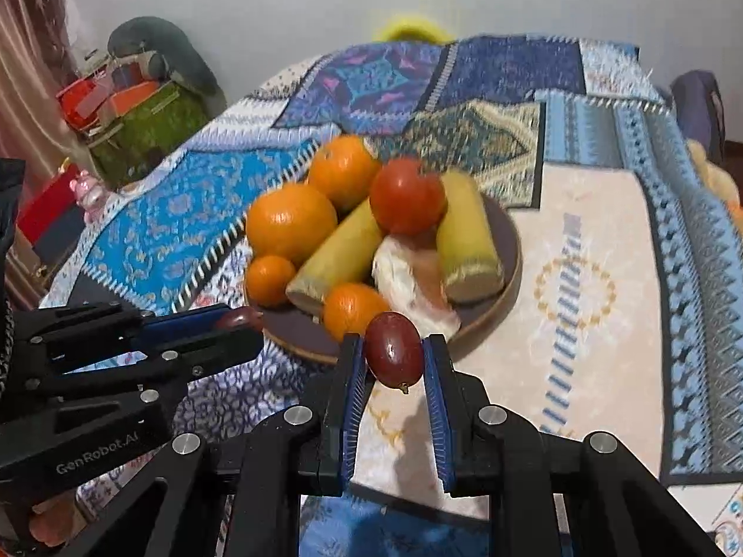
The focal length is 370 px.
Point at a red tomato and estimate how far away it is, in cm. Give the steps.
Pixel: (408, 196)
Opposite edges: (408, 157), (408, 234)
Apparent size = 234 - 157 = 77 px
Physical size ≈ 4.9 cm
Depth = focal length × physical size / apparent size = 370 × 4.9 / 77 = 23.5 cm
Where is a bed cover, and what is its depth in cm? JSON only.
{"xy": [657, 321], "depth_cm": 17.6}
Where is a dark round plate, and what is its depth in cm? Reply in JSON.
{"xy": [293, 329], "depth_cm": 21.5}
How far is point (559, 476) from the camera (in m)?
0.061
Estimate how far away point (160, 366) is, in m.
0.109
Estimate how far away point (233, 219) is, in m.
0.318
